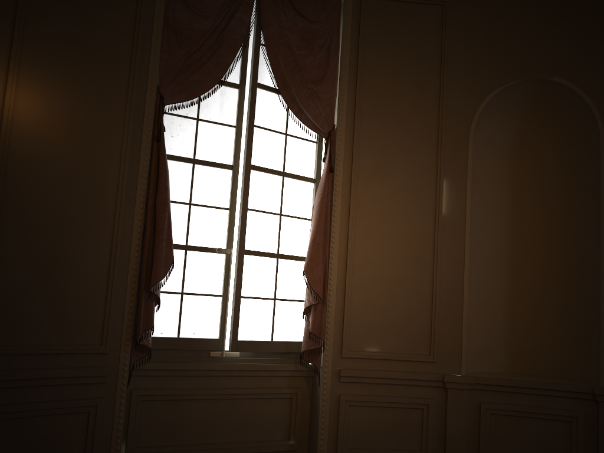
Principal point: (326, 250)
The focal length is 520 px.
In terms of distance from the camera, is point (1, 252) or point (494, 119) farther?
point (494, 119)

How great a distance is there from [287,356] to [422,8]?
2.90 metres

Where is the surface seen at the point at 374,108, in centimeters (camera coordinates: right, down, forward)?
(37, -108, 400)

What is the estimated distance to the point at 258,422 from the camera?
378 cm

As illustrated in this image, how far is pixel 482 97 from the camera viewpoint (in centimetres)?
403

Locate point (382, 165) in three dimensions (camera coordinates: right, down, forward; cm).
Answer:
(43, -65, 396)

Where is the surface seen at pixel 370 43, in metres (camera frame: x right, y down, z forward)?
(0.35, -1.61, 4.05)

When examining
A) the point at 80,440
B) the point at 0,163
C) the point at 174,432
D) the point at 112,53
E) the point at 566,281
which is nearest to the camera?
the point at 0,163

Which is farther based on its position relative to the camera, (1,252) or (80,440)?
(80,440)

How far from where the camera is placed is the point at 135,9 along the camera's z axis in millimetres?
3348

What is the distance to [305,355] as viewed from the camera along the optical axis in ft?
12.5

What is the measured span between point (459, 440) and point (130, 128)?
306 centimetres

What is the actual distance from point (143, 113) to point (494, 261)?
9.40 feet

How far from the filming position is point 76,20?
310 cm

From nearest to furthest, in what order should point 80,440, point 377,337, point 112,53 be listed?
point 80,440 → point 112,53 → point 377,337

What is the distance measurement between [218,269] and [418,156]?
1.72 metres

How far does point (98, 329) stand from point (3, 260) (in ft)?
2.11

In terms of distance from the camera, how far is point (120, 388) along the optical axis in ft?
10.4

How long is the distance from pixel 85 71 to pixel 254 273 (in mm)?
1670

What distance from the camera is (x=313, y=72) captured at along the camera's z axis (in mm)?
3936

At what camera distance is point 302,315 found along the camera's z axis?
13.0 feet

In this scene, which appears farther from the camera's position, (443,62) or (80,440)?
(443,62)

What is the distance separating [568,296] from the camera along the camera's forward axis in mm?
4041
